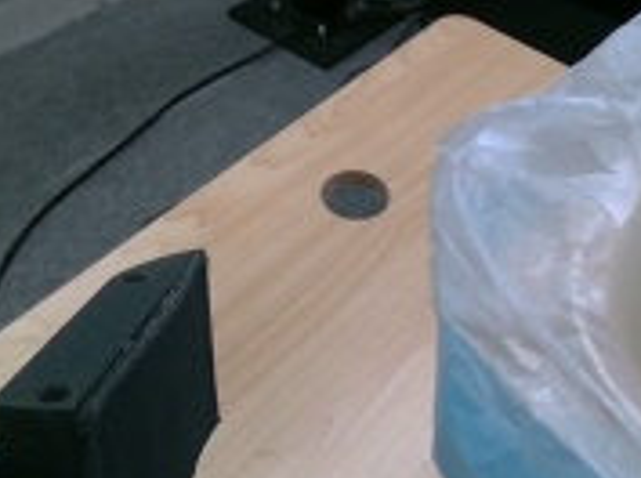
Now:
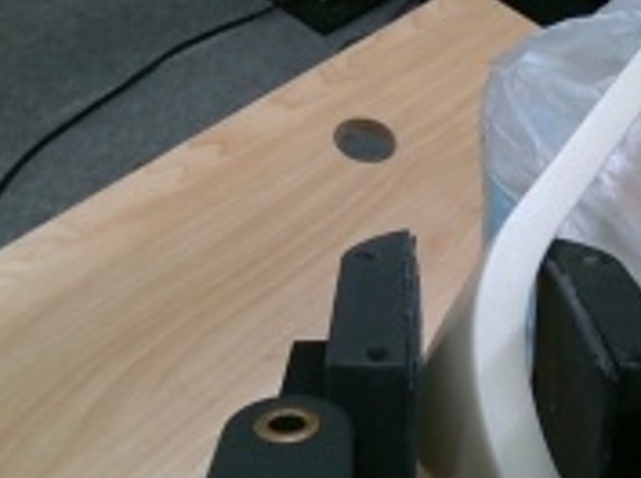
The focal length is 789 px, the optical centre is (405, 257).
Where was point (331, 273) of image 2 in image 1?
[321, 349]
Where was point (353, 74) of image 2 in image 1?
[338, 124]
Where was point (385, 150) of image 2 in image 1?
[378, 203]
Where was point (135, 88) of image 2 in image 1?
[139, 142]
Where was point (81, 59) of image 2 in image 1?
[83, 118]
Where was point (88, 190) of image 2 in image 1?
[97, 251]
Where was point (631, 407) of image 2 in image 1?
on the gripper
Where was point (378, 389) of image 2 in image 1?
on the gripper
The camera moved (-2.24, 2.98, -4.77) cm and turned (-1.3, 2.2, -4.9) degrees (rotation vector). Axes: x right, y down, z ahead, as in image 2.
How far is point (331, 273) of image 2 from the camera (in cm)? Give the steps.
Same point in image 1: (321, 349)
Lens distortion: small
Without the rotation = (321, 349) rotated by (1.3, -2.2, 4.9) degrees = (284, 323)
Parallax in y = 323 - 273 = 50 px
Pixels from centre = 323 - 257 = 66 px
Depth = (focal length * move down - pixels from centre * move ahead) / parallax = (789 * 2.98 - 66 * (-4.77)) / 50 = (2351.22 - (-314.82)) / 50 = 2666.04 / 50 = 53.3 cm
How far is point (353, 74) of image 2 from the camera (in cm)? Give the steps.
Same point in image 1: (338, 124)
Lens distortion: small
Without the rotation = (338, 124) rotated by (1.3, -2.2, 4.9) degrees = (320, 98)
Parallax in x = 320 - 353 = -33 px
Pixels from centre = 320 - 405 = -85 px
Depth = (focal length * move right - pixels from centre * move ahead) / parallax = (789 * (-2.24) - (-85) * (-4.77)) / (-33) = (-1767.36 - 405.45) / (-33) = -2172.81 / (-33) = 65.8 cm
